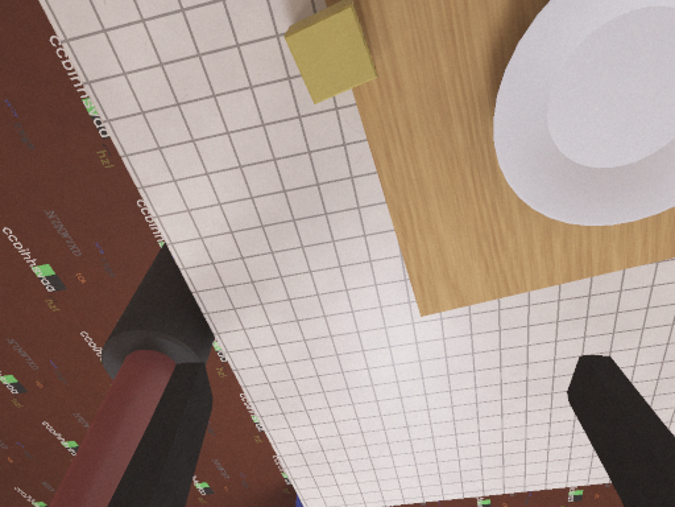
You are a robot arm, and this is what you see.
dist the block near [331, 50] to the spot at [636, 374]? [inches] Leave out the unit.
16.5

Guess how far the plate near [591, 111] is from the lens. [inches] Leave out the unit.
11.3

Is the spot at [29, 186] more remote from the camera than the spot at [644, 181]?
yes

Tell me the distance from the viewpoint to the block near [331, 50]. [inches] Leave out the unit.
9.3

